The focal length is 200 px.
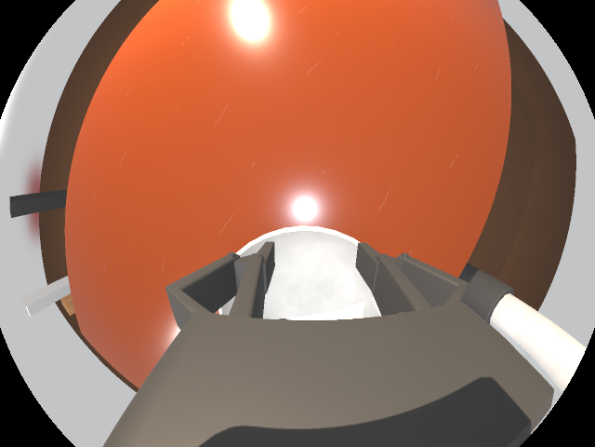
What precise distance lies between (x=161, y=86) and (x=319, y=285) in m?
0.323

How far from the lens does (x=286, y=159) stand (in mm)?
184

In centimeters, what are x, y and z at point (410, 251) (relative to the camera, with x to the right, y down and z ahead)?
(12.8, 3.2, 19.5)

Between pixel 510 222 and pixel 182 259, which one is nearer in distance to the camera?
pixel 182 259

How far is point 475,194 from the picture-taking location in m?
0.179

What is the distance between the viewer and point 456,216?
18.5 cm

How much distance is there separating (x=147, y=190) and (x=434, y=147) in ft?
1.146

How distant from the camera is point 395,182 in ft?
0.601

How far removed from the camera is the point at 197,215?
0.197 meters

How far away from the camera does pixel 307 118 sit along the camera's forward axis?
0.176 meters

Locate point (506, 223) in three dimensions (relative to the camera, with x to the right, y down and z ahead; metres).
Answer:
(1.903, 0.004, 1.055)

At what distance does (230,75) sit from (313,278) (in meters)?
0.245

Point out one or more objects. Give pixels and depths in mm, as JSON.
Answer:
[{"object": "bowl", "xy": [312, 277], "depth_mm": 199}]

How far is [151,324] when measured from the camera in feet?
0.763

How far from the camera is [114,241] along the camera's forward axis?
21.0 cm

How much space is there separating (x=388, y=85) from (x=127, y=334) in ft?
1.949

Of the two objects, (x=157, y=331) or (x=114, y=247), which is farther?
(x=157, y=331)

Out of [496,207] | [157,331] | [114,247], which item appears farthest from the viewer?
[496,207]
